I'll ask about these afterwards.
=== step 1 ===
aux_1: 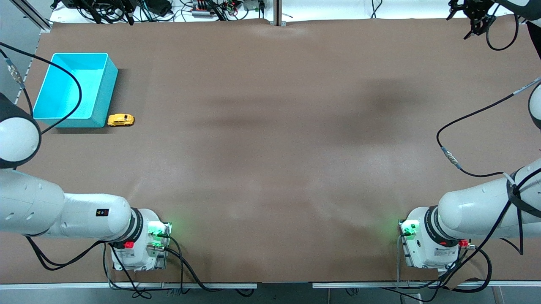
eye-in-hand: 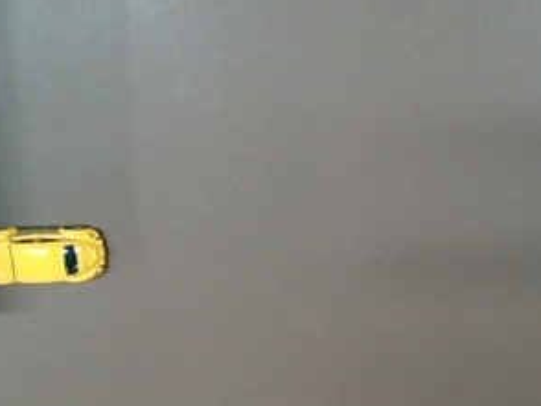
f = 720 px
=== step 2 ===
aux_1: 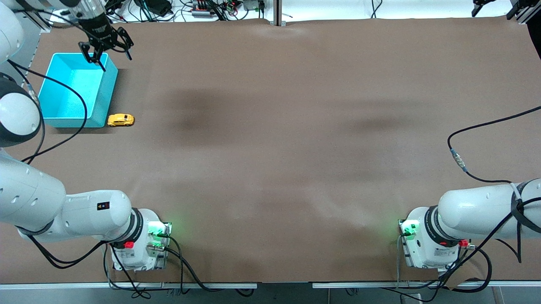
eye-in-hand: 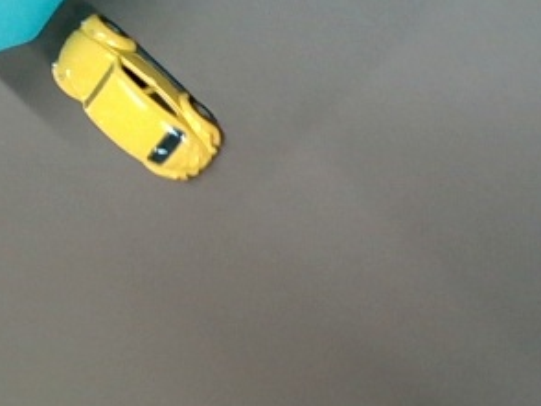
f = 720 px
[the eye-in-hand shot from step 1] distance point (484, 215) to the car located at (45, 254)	36.4cm
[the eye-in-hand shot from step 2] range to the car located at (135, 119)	40.0cm
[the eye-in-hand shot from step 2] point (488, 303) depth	41.6cm
